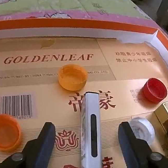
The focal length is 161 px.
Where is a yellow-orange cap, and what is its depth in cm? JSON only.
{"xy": [72, 76], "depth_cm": 16.9}
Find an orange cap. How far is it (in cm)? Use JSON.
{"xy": [3, 132], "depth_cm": 11.5}
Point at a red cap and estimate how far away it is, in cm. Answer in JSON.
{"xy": [155, 90], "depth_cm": 18.5}
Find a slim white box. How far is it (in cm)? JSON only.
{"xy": [90, 138], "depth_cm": 11.4}
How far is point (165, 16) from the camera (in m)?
1.324
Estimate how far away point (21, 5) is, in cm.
28.0
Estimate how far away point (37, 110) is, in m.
0.143
